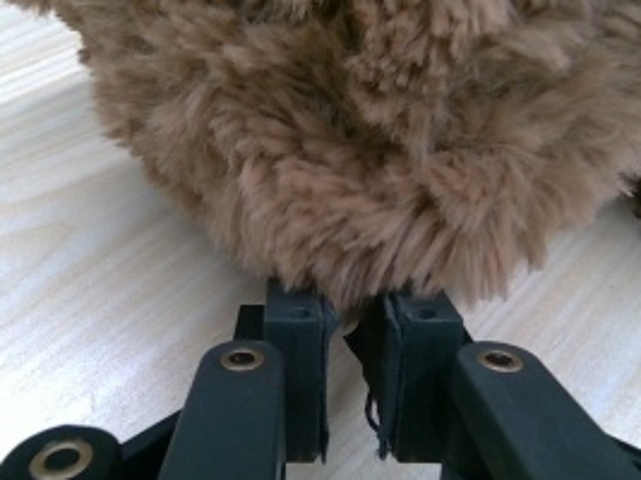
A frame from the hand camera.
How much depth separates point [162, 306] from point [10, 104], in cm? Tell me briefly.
Close to 4.5 cm.
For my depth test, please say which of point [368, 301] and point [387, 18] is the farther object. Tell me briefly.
Point [368, 301] is further.
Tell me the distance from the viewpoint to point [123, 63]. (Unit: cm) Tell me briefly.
About 9.6 cm from the camera.
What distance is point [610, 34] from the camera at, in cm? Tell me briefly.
It's 8.3 cm away.
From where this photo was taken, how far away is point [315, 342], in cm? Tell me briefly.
Around 8.2 cm.
